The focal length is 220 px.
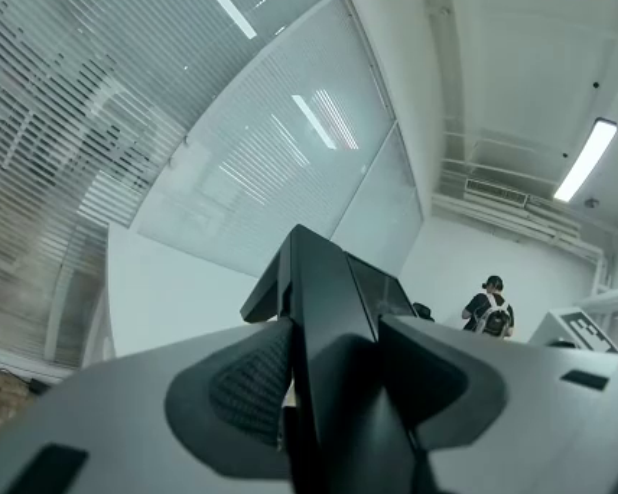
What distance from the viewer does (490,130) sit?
5.792 feet

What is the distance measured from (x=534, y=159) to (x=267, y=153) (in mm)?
3010

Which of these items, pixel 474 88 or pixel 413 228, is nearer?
pixel 474 88

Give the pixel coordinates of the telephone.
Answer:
(341, 374)

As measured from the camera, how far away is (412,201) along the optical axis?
7.504 feet

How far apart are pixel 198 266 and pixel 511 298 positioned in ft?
11.73

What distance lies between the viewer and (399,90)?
1.25m

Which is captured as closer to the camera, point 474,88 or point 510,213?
point 474,88

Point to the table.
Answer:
[168, 304]

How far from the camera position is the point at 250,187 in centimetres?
90.1

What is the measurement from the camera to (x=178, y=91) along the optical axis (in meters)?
0.55

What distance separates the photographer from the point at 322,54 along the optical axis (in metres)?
0.80

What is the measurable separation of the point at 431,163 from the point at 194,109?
2.56 meters

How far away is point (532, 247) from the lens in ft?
7.53

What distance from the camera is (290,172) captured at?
1.01 meters

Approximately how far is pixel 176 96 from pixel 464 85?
8.056ft

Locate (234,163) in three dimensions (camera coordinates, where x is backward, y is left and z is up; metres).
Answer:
(-0.808, 0.301, 0.320)

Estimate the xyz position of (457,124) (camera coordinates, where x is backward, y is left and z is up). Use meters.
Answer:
(-2.028, -1.801, 1.452)

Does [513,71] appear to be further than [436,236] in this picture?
No
